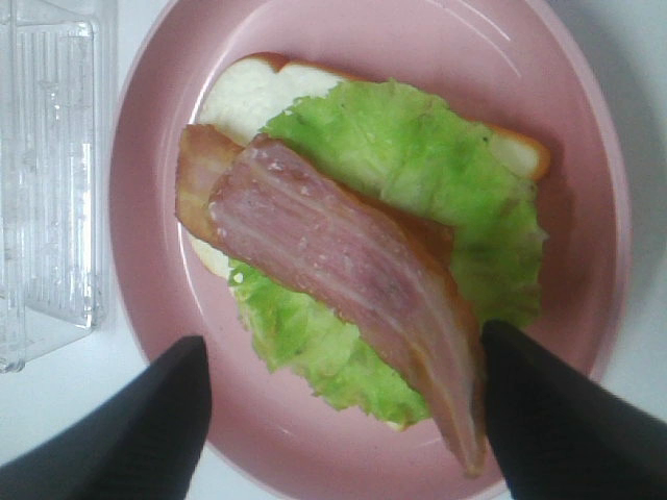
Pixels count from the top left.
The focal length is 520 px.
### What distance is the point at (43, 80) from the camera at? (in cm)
about 29.6cm

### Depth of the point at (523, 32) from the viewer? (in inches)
about 6.2in

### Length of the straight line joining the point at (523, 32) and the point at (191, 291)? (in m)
about 0.178m

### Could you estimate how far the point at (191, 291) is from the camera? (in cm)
about 24.8cm

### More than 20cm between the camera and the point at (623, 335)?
no

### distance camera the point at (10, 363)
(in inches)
about 10.2in

